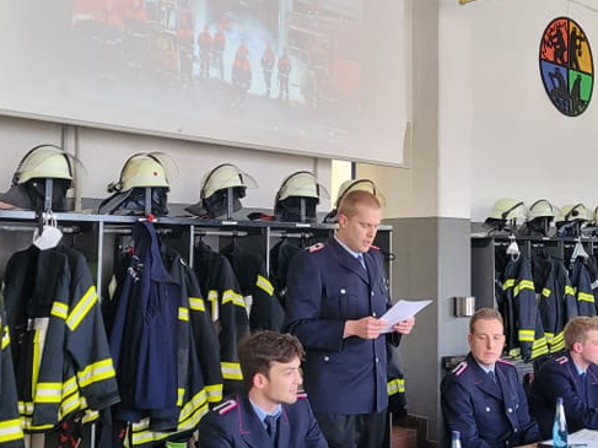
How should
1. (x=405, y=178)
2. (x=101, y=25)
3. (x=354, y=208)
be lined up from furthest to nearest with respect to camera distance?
(x=405, y=178), (x=101, y=25), (x=354, y=208)

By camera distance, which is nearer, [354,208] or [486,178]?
[354,208]

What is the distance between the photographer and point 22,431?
389 centimetres

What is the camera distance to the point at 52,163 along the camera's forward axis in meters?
4.14

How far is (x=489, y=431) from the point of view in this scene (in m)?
3.71

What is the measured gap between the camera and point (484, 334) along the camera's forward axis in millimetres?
3707

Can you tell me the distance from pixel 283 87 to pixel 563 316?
128 inches

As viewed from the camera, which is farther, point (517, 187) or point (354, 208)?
point (517, 187)

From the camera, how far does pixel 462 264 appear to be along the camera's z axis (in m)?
6.67

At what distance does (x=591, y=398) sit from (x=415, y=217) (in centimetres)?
280

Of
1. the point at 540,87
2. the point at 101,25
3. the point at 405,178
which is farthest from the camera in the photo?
the point at 540,87

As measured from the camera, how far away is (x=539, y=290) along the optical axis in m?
7.07

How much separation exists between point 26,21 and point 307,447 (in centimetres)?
254

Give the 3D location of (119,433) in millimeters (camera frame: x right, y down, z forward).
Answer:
(-848, 1003, 4317)

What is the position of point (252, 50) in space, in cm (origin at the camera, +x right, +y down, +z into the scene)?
(-27, -103, 521)

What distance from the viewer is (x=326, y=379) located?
3809mm

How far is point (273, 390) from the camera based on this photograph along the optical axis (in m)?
2.81

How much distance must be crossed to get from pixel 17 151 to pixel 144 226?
2.46 ft

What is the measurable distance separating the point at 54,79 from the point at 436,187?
3.14 metres

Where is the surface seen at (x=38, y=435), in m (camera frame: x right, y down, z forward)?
(-1.27, 1.04, 4.51)

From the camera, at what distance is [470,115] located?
7117mm

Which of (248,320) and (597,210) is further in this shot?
(597,210)

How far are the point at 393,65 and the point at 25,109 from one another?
106 inches
